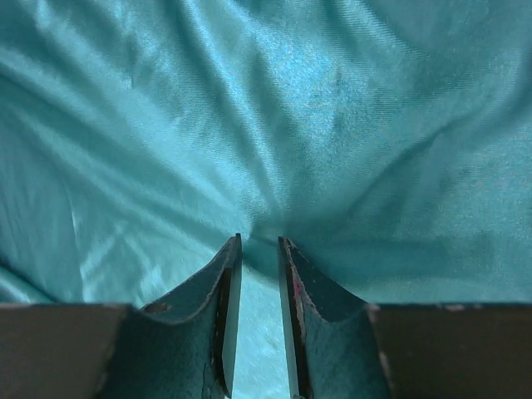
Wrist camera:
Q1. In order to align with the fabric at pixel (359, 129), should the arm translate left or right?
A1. Right.

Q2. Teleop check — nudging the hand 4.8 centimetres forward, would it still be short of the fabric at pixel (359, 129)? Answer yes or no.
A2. No.

